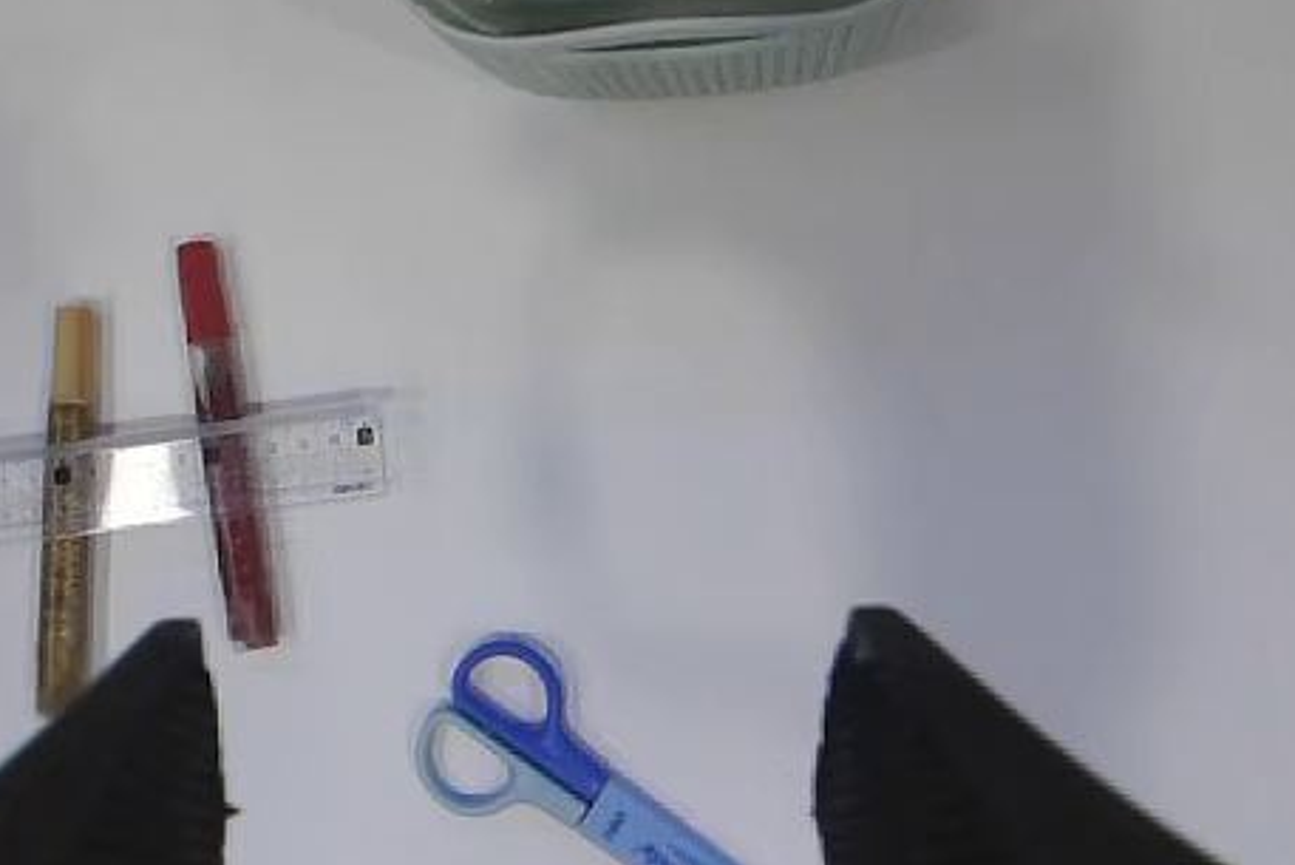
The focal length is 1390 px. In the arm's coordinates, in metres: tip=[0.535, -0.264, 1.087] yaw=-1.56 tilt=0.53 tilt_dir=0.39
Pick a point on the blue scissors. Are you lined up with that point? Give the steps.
Blue scissors: pixel (602, 801)
Going straight down, the gripper lands at: (710, 509)
Error right in the image ≈ -0.033 m
Error up in the image ≈ -0.084 m
Image right, in the arm's axes = (cos(yaw), sin(yaw)) = (cos(-1.56), sin(-1.56)) = (0.011, -1.000)
Image up, in the arm's axes = (-sin(yaw), cos(yaw)) = (1.000, 0.011)
Move = error right × image right + error up × image up = -0.033 × (0.011, -1.000) + (-0.084) × (1.000, 0.011) = (-0.084, 0.032) m
Goal = tip + move = (0.535, -0.264) + (-0.084, 0.032) = (0.451, -0.232) m
Length of the move = √((-0.084)² + 0.032²) = 0.090 m
Lined up (within 0.02 m)? 0.090 ≥ 0.02, so no
